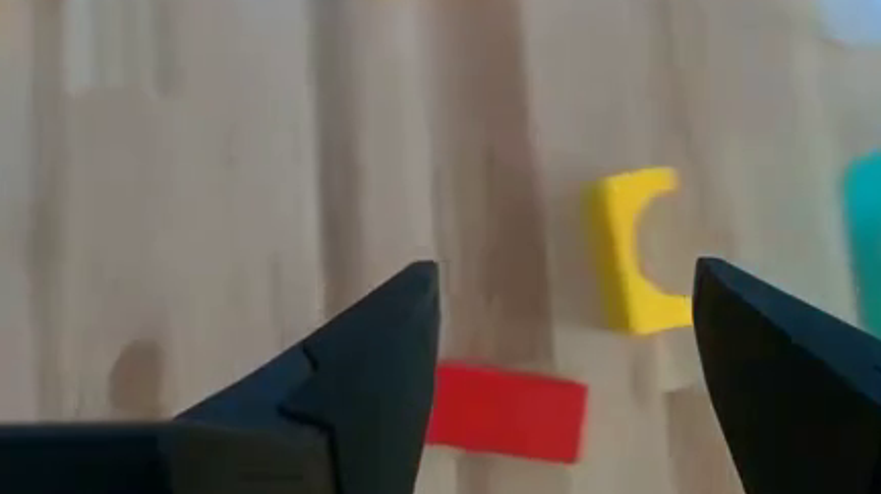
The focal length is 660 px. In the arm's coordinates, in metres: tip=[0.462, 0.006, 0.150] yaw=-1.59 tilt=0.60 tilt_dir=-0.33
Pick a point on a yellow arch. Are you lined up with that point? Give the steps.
Yellow arch: at (621, 257)
Spot straight below the gripper: (460, 304)
Offset right in the image: about 0.057 m
Offset up in the image: about 0.017 m
Image right, in the arm's axes = (cos(yaw), sin(yaw)) = (cos(-1.59), sin(-1.59)) = (-0.019, -1.000)
Image up, in the arm's axes = (-sin(yaw), cos(yaw)) = (1.000, -0.019)
Move = offset right * image right + offset up * image up = 0.057 * (-0.019, -1.000) + 0.017 * (1.000, -0.019) = (0.016, -0.057) m
Target = tip + move = (0.462, 0.006) + (0.016, -0.057) = (0.478, -0.051) m
Length of the move = sqrt(0.016^2 + (-0.057)^2) = 0.059 m
Lined up (within 0.02 m)? 0.059 >= 0.02, so no
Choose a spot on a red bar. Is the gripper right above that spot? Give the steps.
Red bar: at (509, 409)
Spot straight below the gripper: (460, 304)
Offset right in the image: about 0.019 m
Offset up in the image: about -0.039 m
Image right, in the arm's axes = (cos(yaw), sin(yaw)) = (cos(-1.59), sin(-1.59)) = (-0.019, -1.000)
Image up, in the arm's axes = (-sin(yaw), cos(yaw)) = (1.000, -0.019)
Move = offset right * image right + offset up * image up = 0.019 * (-0.019, -1.000) + (-0.039) * (1.000, -0.019) = (-0.039, -0.018) m
Target = tip + move = (0.462, 0.006) + (-0.039, -0.018) = (0.423, -0.012) m
Length of the move = sqrt((-0.039)^2 + (-0.018)^2) = 0.043 m
Lined up (within 0.02 m)? 0.043 >= 0.02, so no
